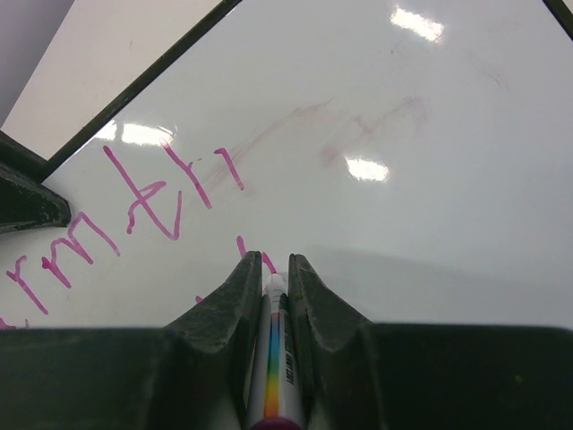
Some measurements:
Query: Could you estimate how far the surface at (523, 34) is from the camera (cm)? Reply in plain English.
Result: Roughly 16.3 centimeters.
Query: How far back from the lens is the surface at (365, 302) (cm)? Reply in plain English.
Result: The camera is 18.3 centimeters from the surface at (365, 302).
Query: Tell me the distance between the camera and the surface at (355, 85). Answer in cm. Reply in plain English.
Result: Roughly 17.2 centimeters from the viewpoint.
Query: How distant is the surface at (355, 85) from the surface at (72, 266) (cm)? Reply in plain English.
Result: Close to 16.3 centimeters.
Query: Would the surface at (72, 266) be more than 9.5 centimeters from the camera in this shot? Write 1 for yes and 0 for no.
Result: 1
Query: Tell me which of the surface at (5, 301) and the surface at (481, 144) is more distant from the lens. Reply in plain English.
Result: The farther one is the surface at (5, 301).
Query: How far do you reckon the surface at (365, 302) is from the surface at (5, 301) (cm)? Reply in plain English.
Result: It's about 18.4 centimeters.
